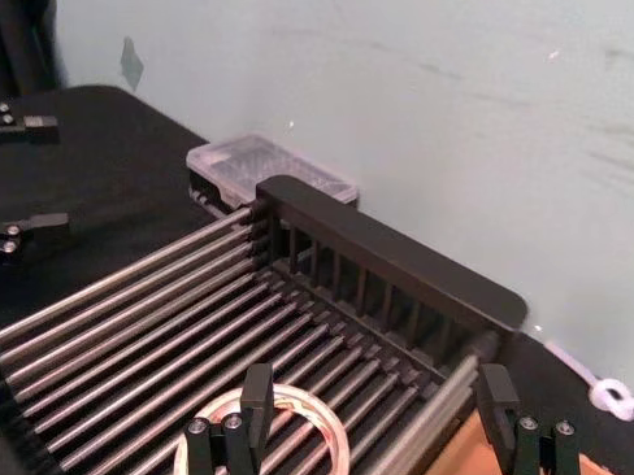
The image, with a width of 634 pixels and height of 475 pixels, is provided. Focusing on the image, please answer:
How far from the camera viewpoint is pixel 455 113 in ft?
1.183

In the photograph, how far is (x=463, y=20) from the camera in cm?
32.6

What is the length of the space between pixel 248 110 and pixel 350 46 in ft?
0.584

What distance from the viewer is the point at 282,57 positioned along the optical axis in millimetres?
479

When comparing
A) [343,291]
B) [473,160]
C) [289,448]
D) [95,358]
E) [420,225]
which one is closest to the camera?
[289,448]

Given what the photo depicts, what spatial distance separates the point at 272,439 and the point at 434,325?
0.425 ft

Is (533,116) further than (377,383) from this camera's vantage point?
No

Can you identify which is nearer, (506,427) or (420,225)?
(506,427)

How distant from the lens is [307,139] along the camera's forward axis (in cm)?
50.2

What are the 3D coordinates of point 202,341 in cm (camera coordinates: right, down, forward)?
(-7.9, 7.2, 36.1)

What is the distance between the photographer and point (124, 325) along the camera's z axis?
13.62 inches

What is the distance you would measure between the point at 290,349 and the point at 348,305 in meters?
0.056

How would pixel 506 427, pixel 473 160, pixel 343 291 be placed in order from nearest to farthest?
pixel 506 427, pixel 473 160, pixel 343 291

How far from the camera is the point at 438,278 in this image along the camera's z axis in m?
0.307

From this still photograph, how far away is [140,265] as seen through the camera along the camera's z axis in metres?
0.329

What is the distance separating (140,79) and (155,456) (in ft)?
1.875

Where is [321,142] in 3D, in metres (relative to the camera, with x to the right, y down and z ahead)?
(0.005, -0.091, 0.486)

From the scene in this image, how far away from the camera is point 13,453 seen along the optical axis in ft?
0.714

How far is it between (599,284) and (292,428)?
22.1 centimetres

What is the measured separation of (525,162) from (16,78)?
88.5 centimetres

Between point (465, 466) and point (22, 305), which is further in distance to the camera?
point (22, 305)

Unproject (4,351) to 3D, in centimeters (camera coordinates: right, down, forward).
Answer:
(-16.7, 6.1, 28.8)

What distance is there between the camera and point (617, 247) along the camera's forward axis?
309 mm
